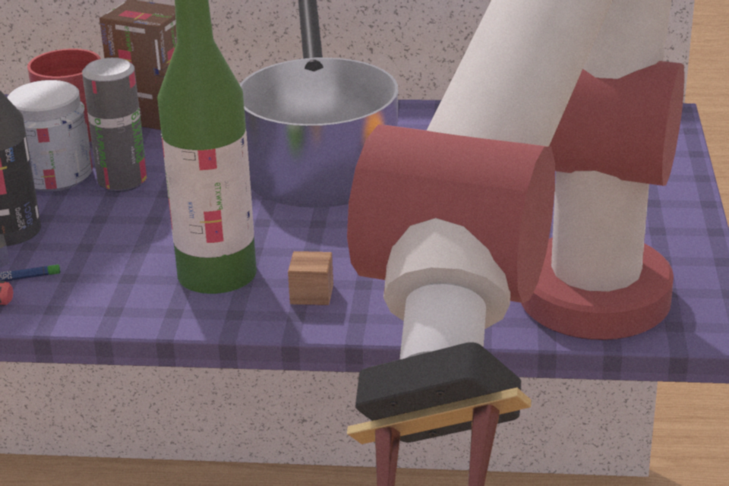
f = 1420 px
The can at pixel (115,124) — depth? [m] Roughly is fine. It's 1.5 m away.
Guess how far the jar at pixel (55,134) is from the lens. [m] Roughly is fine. Close to 1.5 m.
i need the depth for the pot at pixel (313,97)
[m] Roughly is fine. That's 1.6 m.
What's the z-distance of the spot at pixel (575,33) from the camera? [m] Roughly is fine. The depth is 1.0 m.
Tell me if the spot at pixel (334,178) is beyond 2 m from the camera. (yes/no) No.
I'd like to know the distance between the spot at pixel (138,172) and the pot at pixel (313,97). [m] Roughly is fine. My estimate is 0.2 m.
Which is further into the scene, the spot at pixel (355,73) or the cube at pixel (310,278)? The spot at pixel (355,73), I'd say.
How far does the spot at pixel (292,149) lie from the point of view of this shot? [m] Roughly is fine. Maybe 1.4 m.
